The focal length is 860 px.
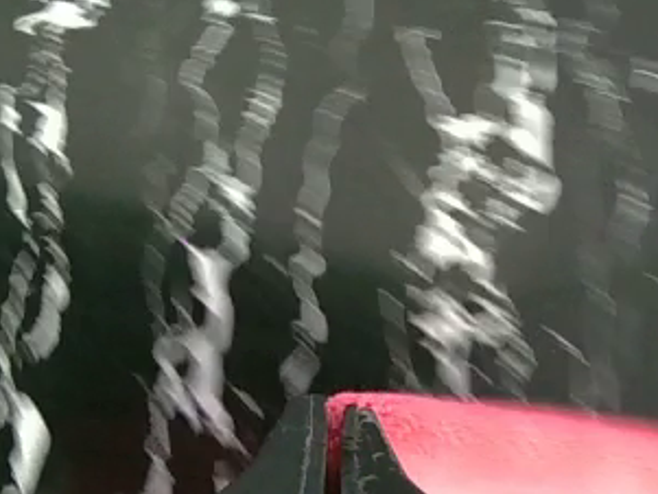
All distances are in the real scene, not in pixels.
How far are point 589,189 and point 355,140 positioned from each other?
0.117 m

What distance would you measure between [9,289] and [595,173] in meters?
0.252

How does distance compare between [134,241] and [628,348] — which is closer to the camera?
[134,241]

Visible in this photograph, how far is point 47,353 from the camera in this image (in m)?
0.266

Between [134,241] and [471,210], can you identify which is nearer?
[134,241]

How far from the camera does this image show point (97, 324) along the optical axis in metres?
0.275

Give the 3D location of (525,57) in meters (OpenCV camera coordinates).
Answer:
(0.086, -0.082, 0.377)

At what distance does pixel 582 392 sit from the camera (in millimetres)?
357

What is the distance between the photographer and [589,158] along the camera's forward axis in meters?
0.383

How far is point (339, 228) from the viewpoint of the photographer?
1.051 feet

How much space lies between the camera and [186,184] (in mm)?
298

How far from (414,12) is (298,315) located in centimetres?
13.7

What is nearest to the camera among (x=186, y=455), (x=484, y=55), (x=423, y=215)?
(x=186, y=455)

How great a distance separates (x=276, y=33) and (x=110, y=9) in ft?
0.200

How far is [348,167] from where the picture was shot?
328 mm

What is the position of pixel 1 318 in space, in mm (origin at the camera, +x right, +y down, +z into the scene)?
(-101, 22, 262)

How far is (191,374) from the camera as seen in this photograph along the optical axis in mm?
285

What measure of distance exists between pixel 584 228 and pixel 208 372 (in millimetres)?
183

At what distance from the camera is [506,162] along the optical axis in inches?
14.24

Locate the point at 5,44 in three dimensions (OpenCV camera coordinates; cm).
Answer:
(-10.3, -6.4, 28.0)

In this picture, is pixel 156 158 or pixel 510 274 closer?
pixel 156 158

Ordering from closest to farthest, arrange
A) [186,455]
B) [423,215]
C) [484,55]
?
[186,455] → [423,215] → [484,55]

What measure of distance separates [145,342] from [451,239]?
0.130 metres
